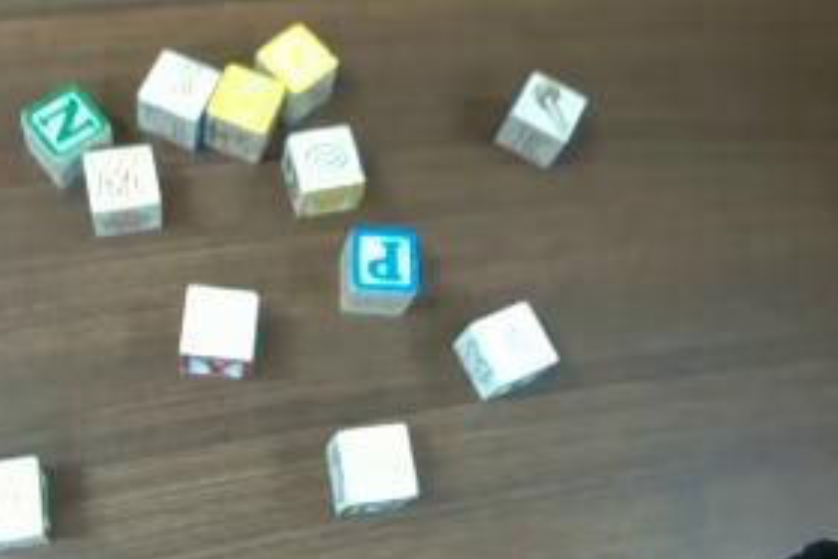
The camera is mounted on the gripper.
Give me the width of the whitish cube at pixel 369,452, please.
0.033 m.
What's the actual width across the pale numbered cube at pixel 504,348?
0.036 m.
distance from camera to the pale numbered cube at pixel 504,348?
0.419 m.
